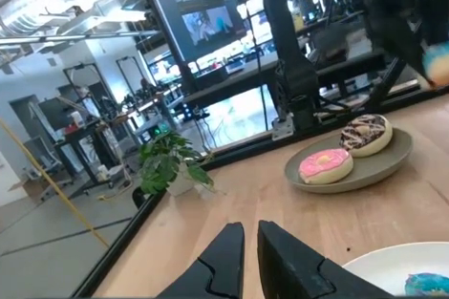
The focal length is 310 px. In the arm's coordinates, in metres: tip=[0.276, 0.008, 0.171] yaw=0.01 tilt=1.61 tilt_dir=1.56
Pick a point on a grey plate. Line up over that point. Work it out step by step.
Grey plate: at (388, 162)
Where the gripper would land: below the picture
Offset right in the picture: about 0.196 m
Offset up in the picture: about 0.334 m
Picture right, in the arm's axes = (cos(yaw), sin(yaw)) = (cos(0.01), sin(0.01)) = (1.000, 0.010)
Picture up, in the arm's axes = (-sin(yaw), cos(yaw)) = (-0.010, 1.000)
Move = offset right * picture right + offset up * picture up = 0.196 * (1.000, 0.010) + 0.334 * (-0.010, 1.000) = (0.193, 0.336) m
New position = tip + move = (0.276, 0.008) + (0.193, 0.336) = (0.469, 0.344) m
Length of the move = sqrt(0.193^2 + 0.336^2) = 0.387 m
Already lined up (within 0.02 m)? 0.387 >= 0.02, so no
